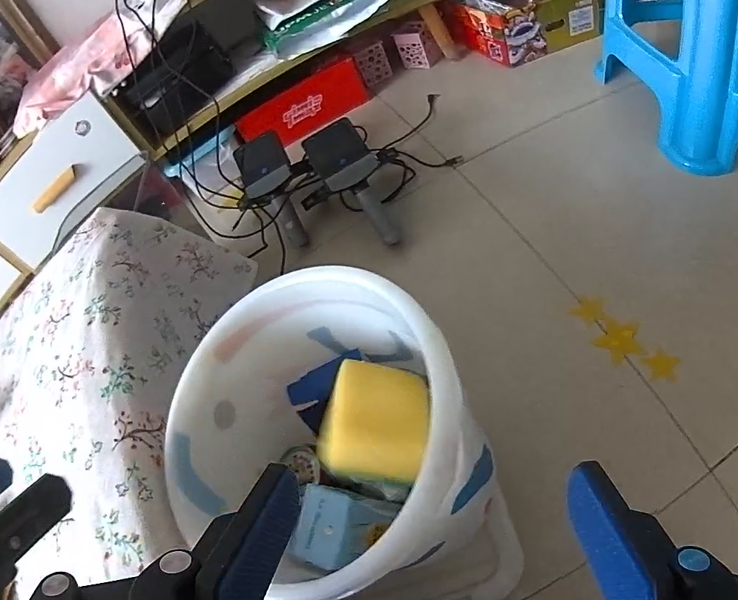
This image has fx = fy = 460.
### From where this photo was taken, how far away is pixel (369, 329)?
31.0 cm

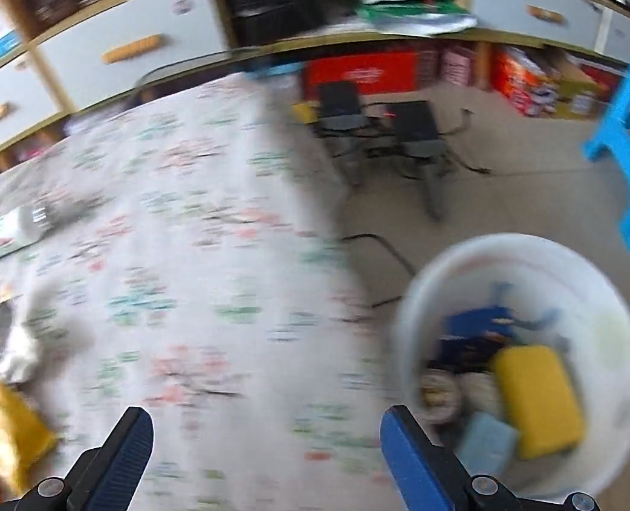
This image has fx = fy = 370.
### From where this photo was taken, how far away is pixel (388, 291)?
58.2 cm

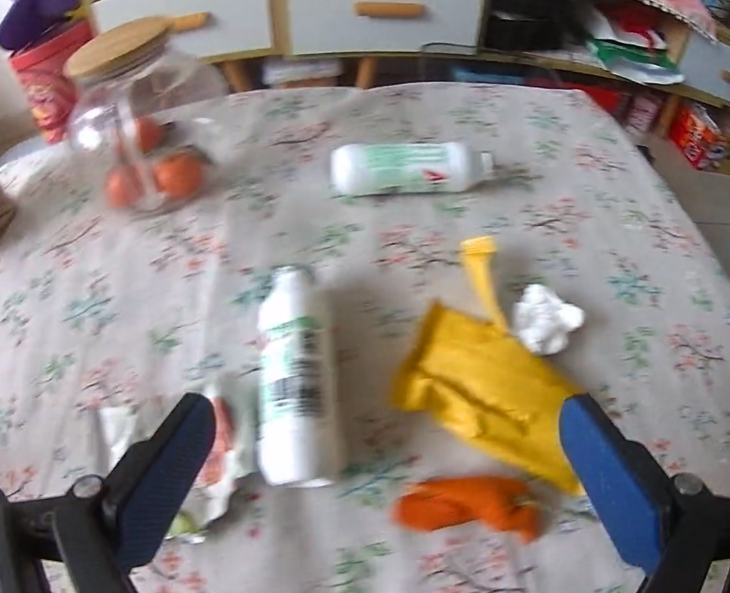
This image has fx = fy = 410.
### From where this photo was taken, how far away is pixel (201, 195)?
29.1 cm

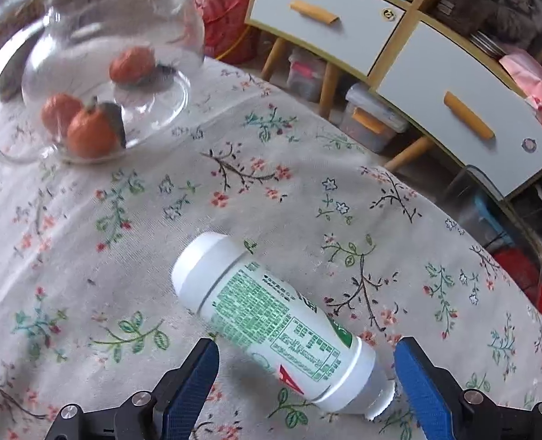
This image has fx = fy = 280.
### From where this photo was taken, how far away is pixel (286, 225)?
16.2 cm

